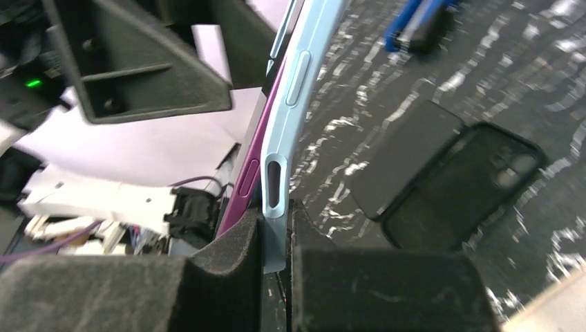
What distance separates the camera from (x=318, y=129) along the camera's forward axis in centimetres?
51.8

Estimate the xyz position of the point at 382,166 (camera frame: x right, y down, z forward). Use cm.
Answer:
(10.9, -0.3, 36.9)

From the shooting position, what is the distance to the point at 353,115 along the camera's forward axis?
1.507 feet

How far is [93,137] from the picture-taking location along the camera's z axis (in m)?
0.658

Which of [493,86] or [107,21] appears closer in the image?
[107,21]

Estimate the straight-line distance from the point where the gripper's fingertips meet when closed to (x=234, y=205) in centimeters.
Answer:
3.0

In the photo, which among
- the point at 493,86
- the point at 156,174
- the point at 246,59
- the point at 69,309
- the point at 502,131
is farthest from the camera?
the point at 156,174

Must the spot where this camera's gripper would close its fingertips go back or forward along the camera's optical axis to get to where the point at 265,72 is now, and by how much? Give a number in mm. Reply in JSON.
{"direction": "forward", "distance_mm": 72}

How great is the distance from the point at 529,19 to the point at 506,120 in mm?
117

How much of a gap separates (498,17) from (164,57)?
1.201 feet

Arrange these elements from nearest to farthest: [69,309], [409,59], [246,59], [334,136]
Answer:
[69,309]
[246,59]
[409,59]
[334,136]

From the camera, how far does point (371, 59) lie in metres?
0.483

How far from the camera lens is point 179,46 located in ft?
0.448

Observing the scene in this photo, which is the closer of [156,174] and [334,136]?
[334,136]

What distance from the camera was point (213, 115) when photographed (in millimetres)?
710

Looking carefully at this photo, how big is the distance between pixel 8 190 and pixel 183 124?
0.357m

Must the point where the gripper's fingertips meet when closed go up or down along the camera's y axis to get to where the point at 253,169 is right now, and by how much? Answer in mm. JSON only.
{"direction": "up", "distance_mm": 17}

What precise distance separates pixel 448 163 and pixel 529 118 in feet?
0.250

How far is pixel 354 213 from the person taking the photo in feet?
1.238

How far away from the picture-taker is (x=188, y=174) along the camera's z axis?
2.568ft

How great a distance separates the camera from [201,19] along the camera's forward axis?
0.717 ft

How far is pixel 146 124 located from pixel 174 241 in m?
0.348

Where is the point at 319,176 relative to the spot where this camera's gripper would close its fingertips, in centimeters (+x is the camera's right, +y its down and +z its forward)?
(4.8, -0.7, 31.3)

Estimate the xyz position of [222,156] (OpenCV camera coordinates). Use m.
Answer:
(-0.186, -0.032, 0.782)

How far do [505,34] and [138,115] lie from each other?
366 millimetres

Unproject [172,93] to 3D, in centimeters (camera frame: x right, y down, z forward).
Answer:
(-5.9, -3.7, 14.5)

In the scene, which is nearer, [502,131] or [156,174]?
[502,131]
